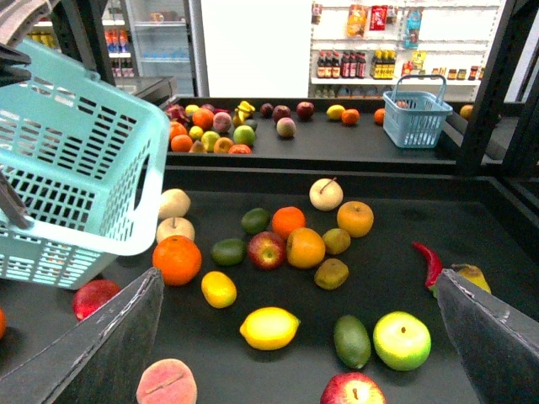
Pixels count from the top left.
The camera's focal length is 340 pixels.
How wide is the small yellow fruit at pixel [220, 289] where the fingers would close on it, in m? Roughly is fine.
Probably around 0.06 m.
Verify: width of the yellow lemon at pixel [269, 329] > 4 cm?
Yes
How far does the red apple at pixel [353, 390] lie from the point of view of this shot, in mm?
The camera is 431 mm from the red apple at pixel [353, 390].
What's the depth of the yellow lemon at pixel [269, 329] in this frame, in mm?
Depth: 532 mm.
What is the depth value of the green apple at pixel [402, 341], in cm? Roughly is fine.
Looks like 51 cm.
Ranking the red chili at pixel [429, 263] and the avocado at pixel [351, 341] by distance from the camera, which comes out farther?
That would be the red chili.
